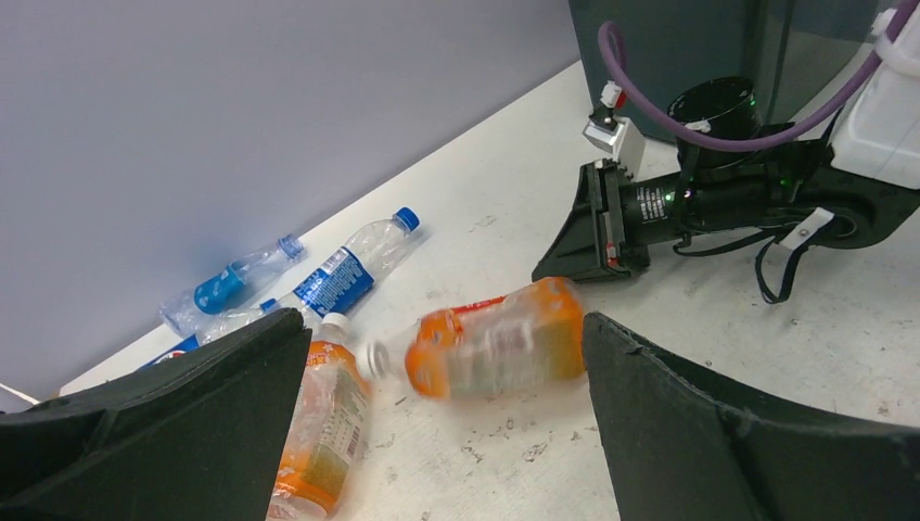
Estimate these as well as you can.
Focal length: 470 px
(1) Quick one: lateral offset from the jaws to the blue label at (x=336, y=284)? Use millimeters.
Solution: 132 mm left
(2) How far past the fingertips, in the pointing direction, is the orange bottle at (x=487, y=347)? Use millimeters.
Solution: 89 mm
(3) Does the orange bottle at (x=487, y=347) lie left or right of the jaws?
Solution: Right
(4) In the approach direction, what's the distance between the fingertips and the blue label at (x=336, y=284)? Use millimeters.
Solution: 231 mm
